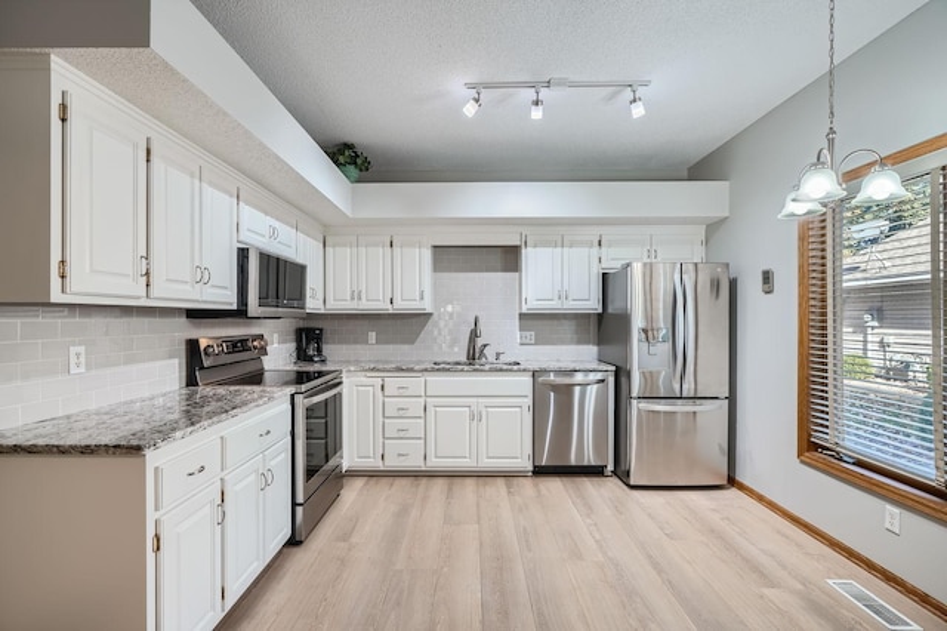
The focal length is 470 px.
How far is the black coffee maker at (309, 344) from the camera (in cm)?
417.6
